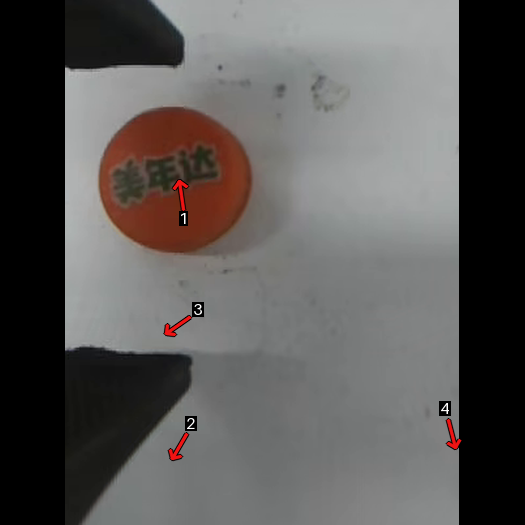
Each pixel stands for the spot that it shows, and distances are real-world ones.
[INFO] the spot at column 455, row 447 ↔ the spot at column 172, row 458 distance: 56 millimetres
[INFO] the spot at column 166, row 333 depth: 135 millimetres
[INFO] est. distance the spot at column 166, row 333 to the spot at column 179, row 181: 33 millimetres
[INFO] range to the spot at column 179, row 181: 123 millimetres
